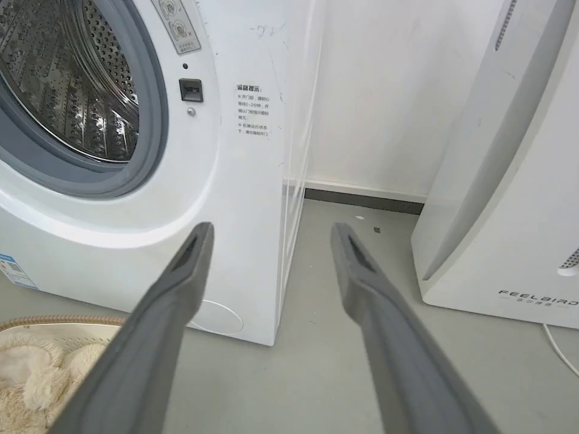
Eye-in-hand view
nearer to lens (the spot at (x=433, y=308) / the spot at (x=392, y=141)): The spot at (x=433, y=308).
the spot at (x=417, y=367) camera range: 6cm.
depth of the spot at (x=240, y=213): 35cm.
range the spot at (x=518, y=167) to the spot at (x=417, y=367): 47cm.
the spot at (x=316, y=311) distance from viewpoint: 66cm.
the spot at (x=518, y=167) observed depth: 43cm.
